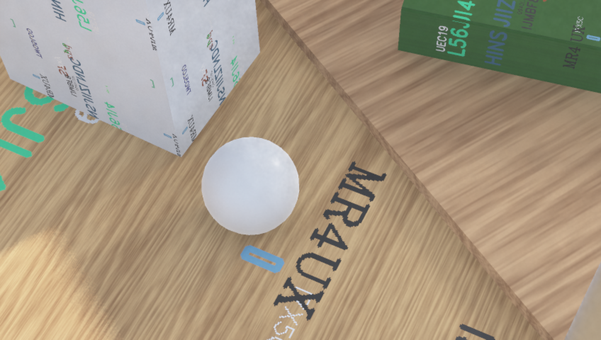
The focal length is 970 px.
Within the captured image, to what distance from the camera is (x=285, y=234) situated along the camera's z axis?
406 millimetres

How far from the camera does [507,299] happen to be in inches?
15.22

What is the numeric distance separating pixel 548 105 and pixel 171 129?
0.546ft

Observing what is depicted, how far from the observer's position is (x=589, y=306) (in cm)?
31.0

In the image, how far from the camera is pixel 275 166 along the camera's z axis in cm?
38.1

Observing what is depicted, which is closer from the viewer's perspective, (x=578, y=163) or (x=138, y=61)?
(x=138, y=61)

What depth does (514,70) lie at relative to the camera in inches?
17.27

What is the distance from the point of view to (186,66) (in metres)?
0.398

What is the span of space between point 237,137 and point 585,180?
151 millimetres

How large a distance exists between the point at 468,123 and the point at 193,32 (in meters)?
0.127

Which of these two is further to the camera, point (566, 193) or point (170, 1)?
point (566, 193)

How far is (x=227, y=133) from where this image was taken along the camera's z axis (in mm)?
437

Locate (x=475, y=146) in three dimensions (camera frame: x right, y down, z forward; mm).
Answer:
(75, -10, 419)

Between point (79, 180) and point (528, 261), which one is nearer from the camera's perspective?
point (528, 261)

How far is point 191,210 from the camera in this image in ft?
1.359

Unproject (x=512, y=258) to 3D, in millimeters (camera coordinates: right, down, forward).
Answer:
(84, 36, 388)

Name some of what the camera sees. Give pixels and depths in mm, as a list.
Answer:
- ball (250,185): 377 mm

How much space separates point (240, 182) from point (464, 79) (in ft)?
0.411
